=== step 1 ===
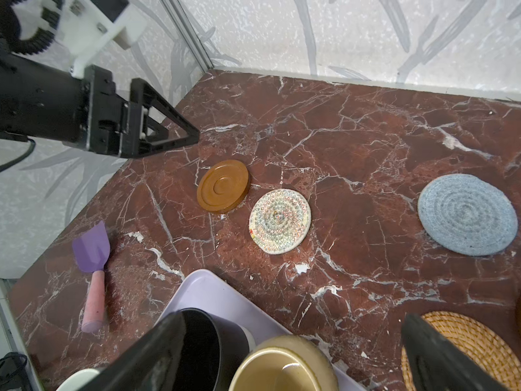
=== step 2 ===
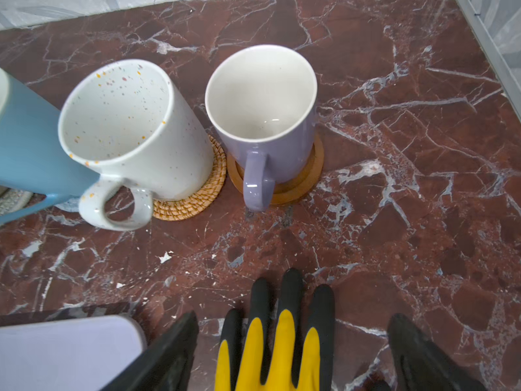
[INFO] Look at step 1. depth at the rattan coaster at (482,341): 0.225 metres
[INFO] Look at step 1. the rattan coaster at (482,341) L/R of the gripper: Right
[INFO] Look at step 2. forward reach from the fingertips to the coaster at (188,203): 0.153 metres
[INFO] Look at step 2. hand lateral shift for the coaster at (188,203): 0.108 metres to the left
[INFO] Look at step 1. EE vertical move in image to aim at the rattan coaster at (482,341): Down
